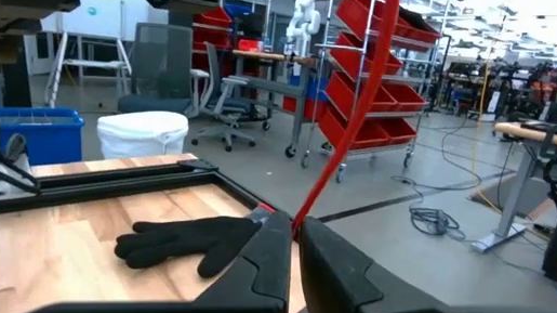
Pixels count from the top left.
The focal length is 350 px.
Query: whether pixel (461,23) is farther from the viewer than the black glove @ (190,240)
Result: Yep
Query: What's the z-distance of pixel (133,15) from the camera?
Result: About 13.7 ft
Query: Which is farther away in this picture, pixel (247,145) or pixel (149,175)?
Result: Pixel (247,145)
